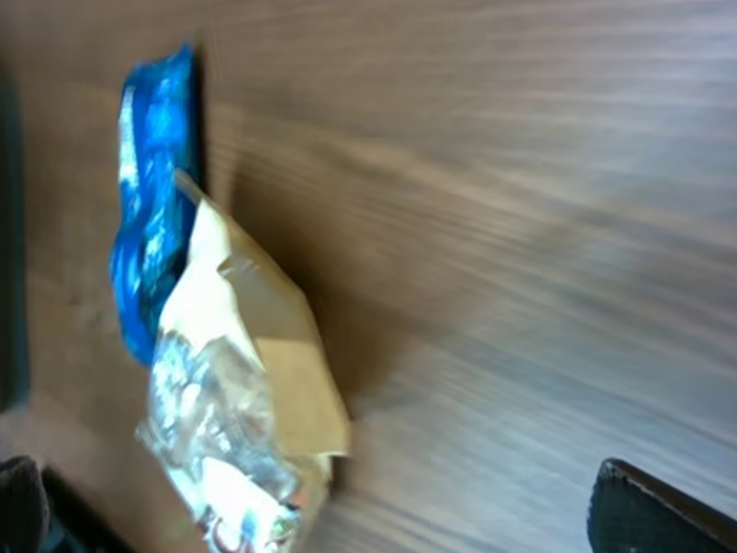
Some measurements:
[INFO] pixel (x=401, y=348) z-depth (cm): 26.9
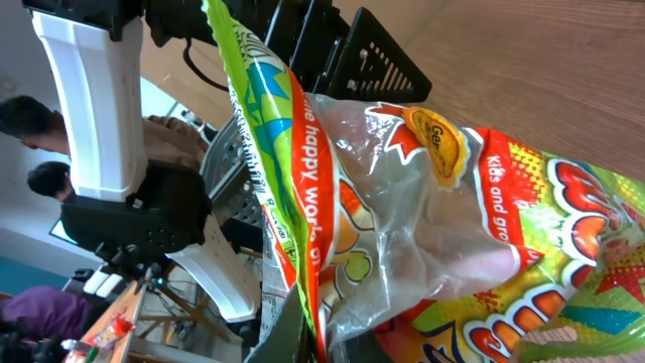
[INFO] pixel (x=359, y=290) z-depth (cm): 8.0
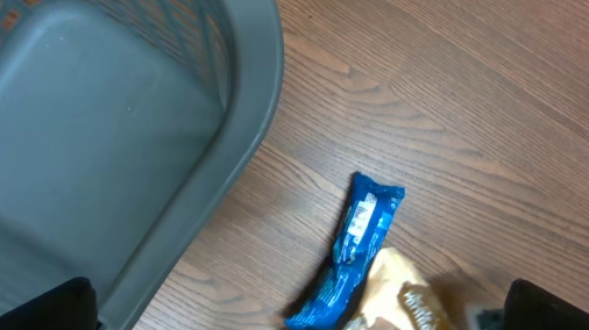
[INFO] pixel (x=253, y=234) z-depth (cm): 42.9
